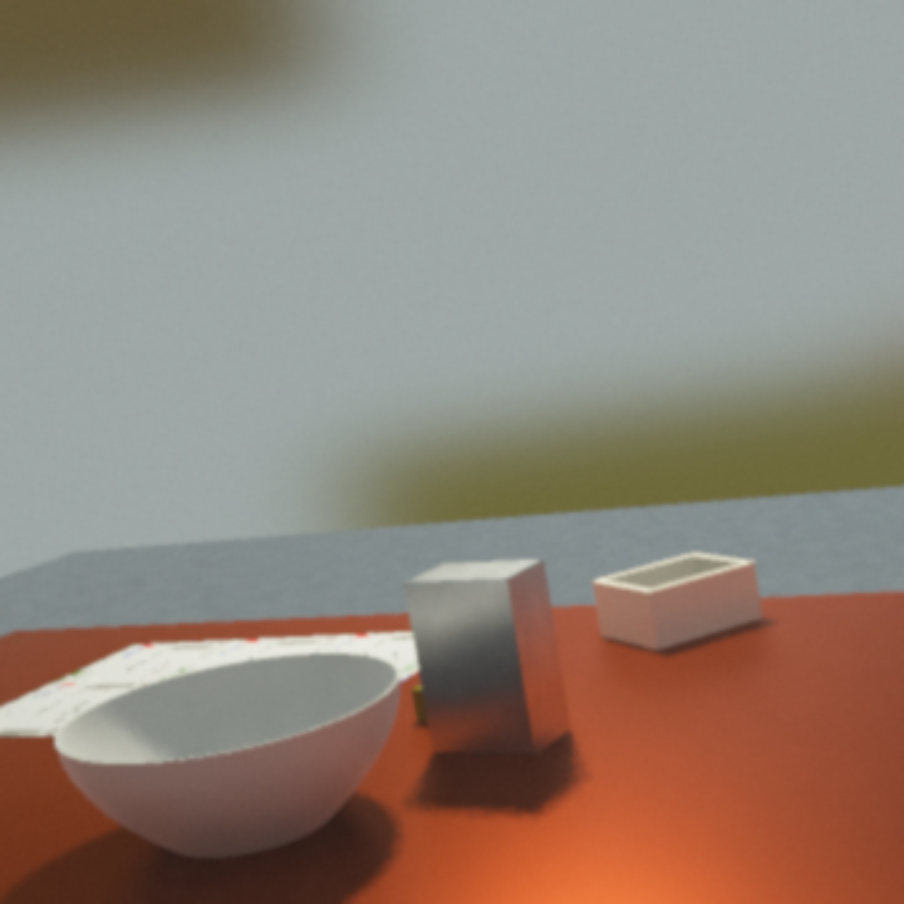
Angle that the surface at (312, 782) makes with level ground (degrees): 58
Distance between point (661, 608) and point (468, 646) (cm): 19
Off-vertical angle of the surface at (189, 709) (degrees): 24
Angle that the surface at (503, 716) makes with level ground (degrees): 90
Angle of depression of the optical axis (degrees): 6
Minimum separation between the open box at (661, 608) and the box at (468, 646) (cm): 14
